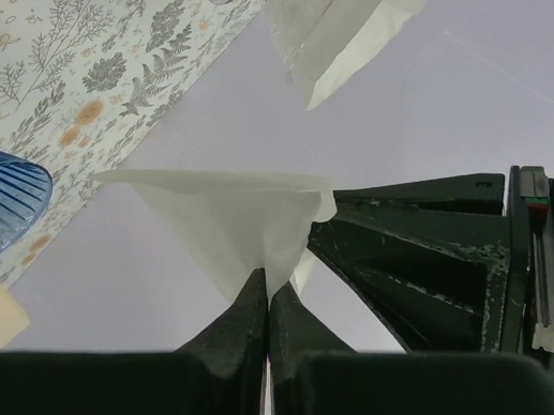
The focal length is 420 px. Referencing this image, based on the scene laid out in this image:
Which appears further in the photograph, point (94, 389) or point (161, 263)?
point (161, 263)

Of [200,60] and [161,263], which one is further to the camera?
[161,263]

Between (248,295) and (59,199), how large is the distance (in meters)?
0.607

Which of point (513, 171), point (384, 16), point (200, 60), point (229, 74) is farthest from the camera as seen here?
point (229, 74)

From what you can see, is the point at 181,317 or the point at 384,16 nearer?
the point at 384,16

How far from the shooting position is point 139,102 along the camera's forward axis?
1.944 ft

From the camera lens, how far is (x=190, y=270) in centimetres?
70.2

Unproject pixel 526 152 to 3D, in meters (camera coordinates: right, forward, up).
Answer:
(0.381, 0.644, 0.084)

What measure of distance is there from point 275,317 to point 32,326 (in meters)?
0.791

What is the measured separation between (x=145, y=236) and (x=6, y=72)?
381 millimetres

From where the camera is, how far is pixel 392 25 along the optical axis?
0.278 meters

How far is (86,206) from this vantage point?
0.712 meters

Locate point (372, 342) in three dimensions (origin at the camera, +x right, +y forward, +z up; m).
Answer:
(0.152, 0.662, -0.216)

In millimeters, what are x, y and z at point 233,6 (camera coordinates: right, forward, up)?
(-62, 595, 282)

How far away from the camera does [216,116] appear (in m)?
0.688

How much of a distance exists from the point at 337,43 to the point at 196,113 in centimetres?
51.4

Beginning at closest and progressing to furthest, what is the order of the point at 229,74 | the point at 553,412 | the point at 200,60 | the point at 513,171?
the point at 553,412 → the point at 513,171 → the point at 200,60 → the point at 229,74

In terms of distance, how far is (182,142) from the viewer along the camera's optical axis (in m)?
0.694

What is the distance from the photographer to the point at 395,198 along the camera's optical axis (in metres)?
0.153

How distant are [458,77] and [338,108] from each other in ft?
0.617

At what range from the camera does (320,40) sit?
0.210 meters

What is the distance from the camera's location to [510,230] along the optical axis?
126 mm

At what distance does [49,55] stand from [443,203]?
0.390 meters
